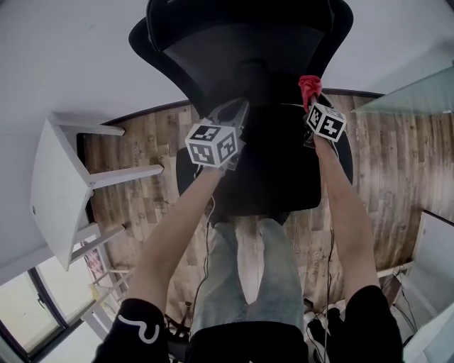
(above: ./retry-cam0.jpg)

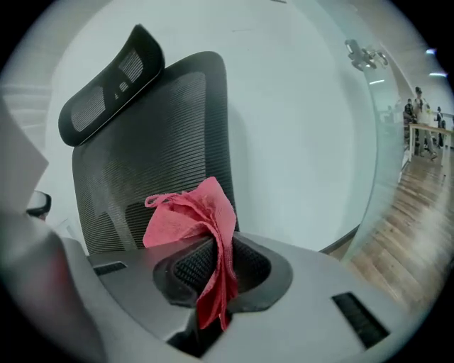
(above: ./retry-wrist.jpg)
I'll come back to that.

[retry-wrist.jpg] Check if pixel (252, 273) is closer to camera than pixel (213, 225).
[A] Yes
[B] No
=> [A]
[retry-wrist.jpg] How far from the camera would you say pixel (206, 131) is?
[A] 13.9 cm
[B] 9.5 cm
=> [A]
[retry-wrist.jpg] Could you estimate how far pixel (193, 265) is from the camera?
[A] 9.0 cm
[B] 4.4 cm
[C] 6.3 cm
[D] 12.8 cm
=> [C]
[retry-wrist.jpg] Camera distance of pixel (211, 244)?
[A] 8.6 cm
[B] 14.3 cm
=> [A]
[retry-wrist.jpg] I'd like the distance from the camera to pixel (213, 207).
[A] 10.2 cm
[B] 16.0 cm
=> [A]
